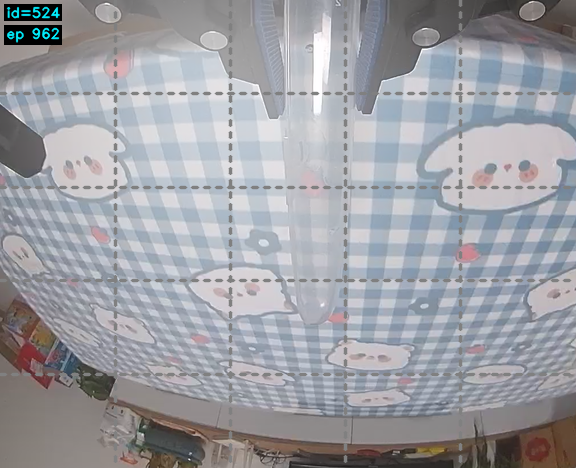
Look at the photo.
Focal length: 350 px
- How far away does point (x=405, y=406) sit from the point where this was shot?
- 52.3 centimeters
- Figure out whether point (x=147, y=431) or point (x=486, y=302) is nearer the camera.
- point (x=486, y=302)
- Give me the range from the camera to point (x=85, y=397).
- 169.2 centimeters
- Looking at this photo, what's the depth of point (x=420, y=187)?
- 22.7 centimeters
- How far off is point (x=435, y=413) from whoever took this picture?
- 55.0 centimeters
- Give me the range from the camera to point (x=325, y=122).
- 13.6 centimeters
